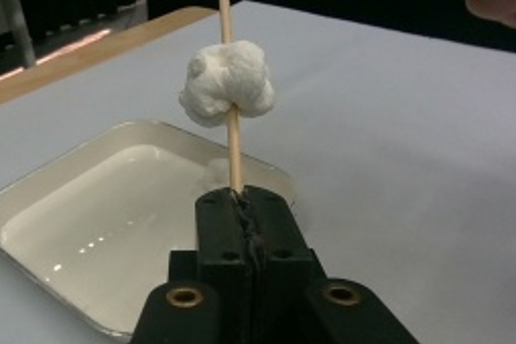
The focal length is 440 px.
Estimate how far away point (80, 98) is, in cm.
40.0
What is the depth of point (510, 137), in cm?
33.2
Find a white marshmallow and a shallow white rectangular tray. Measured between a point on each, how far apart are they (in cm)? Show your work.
White marshmallow: at (228, 72), depth ~ 15.2 cm
Shallow white rectangular tray: at (88, 222), depth ~ 27.1 cm
Offset across the image ~ 9.4 cm
Depth offset = 27.1 - 15.2 = 11.9 cm
Total distance = sqrt(offset across the image**2 + depth offset**2) = sqrt(9.4**2 + 11.9**2) = 15.2 cm
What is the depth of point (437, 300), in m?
0.222
